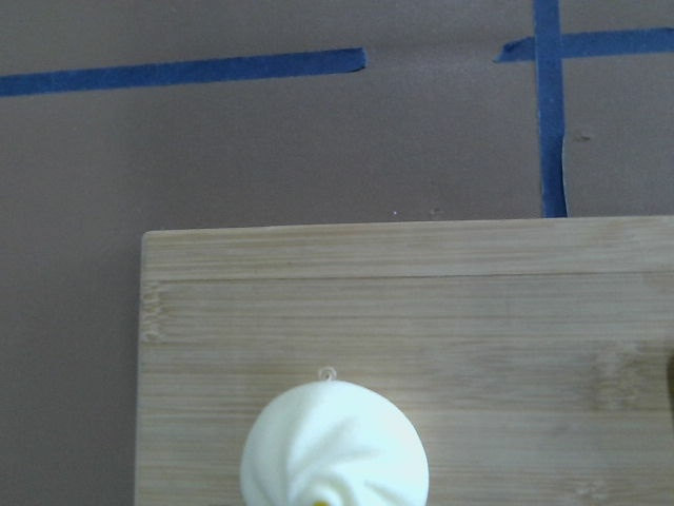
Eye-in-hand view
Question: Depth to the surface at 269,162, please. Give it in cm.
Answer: Roughly 20.1 cm

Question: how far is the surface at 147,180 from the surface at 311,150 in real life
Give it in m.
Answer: Roughly 0.071 m

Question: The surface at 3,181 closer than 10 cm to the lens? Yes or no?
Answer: No

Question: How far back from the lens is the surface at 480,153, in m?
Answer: Roughly 0.191 m

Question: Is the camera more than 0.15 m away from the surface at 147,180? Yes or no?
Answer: Yes

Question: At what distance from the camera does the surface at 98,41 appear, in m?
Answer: Roughly 0.214 m

